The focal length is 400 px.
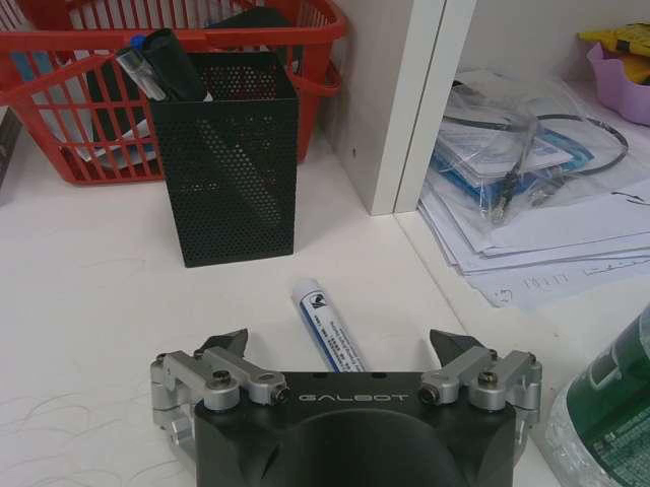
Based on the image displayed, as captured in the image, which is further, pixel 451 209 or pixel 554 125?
pixel 554 125

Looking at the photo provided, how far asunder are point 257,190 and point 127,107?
113mm

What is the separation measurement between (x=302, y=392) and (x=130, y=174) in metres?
0.249

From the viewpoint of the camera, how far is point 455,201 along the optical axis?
294mm

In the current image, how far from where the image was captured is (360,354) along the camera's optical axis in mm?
215

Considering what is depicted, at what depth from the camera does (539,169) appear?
1.020 feet

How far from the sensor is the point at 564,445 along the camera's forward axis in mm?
172

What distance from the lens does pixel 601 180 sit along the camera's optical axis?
1.098 feet

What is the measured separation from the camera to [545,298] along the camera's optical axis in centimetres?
25.1

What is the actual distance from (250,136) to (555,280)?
0.712ft

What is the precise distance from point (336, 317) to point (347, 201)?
4.84 inches

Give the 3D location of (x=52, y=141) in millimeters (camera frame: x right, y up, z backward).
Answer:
(-182, 71, -265)

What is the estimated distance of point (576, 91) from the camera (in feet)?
1.697

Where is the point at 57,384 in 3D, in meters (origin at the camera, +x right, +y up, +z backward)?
(-0.128, -0.068, -0.191)

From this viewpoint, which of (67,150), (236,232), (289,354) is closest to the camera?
(289,354)

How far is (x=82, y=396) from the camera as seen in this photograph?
7.38 inches

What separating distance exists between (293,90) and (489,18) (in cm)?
38.2

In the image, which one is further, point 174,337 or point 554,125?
point 554,125

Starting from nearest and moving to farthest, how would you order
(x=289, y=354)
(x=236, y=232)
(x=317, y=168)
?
(x=289, y=354) → (x=236, y=232) → (x=317, y=168)

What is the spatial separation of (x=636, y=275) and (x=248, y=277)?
0.870 ft

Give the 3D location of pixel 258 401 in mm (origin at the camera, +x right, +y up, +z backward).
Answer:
(-18, -46, -117)

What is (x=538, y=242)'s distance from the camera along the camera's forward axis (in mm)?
277

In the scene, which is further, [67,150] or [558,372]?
[67,150]
